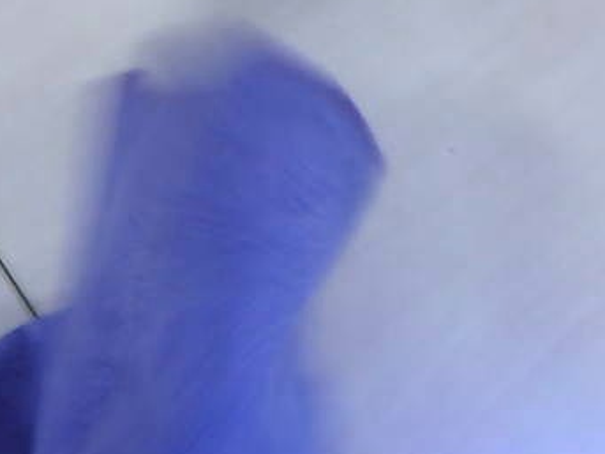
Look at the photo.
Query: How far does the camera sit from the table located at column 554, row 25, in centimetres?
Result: Around 32.3 cm.
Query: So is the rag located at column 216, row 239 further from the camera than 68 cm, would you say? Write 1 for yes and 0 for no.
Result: 0
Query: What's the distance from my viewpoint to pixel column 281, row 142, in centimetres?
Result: Somewhere near 29.9 cm.
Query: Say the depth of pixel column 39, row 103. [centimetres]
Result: It's roughly 29.8 cm from the lens.
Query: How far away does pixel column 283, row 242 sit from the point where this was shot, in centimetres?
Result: Maybe 29.0 cm.
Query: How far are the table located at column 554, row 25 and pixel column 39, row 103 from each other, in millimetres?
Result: The distance is about 206 mm.
